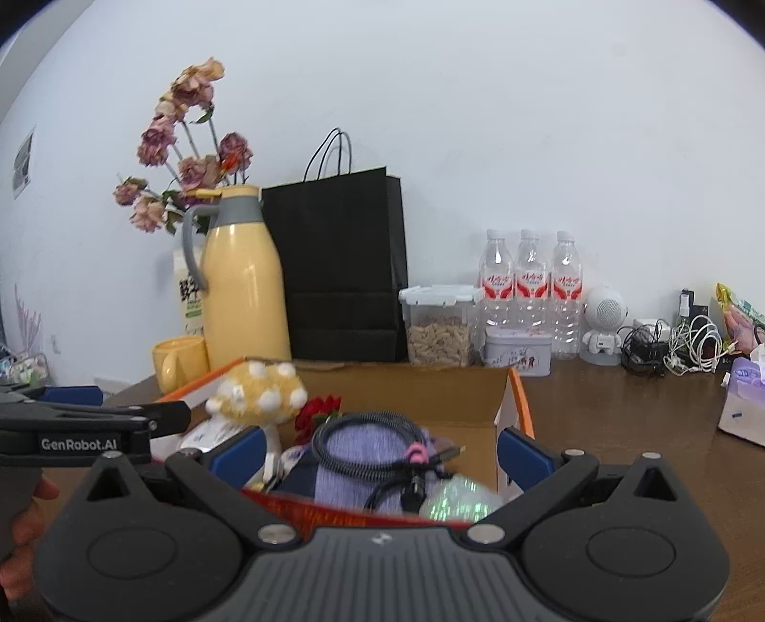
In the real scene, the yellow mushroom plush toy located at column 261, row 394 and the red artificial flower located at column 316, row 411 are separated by 6.5 centimetres, point to point.
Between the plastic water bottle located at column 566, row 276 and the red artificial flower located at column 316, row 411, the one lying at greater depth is the plastic water bottle.
